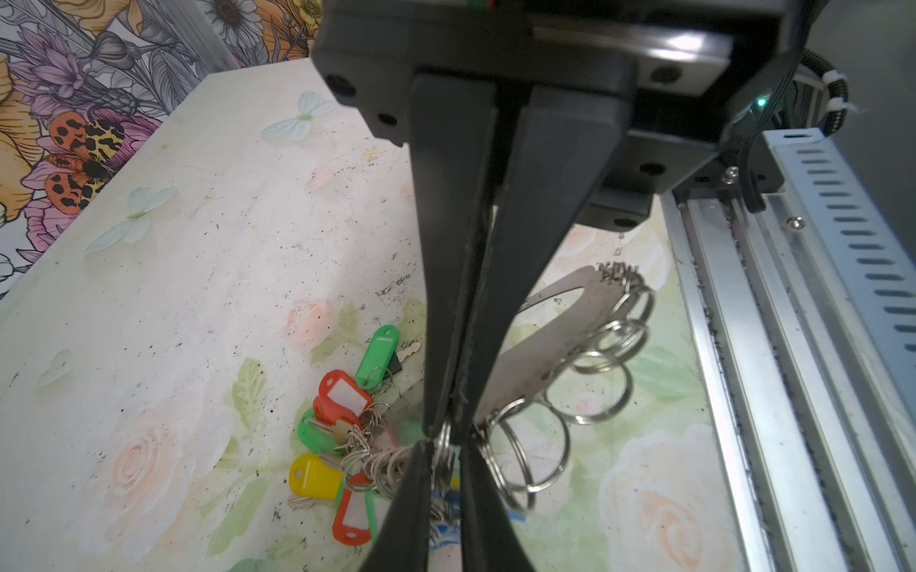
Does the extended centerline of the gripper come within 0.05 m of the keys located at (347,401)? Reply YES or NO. NO
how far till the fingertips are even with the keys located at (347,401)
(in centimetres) About 8.8 cm.
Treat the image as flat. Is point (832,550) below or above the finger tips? In the image, point (832,550) is below the finger tips.
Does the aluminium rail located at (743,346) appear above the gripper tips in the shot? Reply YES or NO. YES.
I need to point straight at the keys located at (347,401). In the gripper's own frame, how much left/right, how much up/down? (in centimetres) The sideways and vertical offset from the gripper's axis to the keys located at (347,401) is 6.1 cm to the left and 7.1 cm down.
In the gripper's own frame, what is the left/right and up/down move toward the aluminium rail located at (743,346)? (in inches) Aligning the claw with the aluminium rail located at (743,346) in the tool frame takes 7.3 in to the right and 1.5 in down.
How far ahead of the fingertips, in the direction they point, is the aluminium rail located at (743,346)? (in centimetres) Something like 9.5 cm.
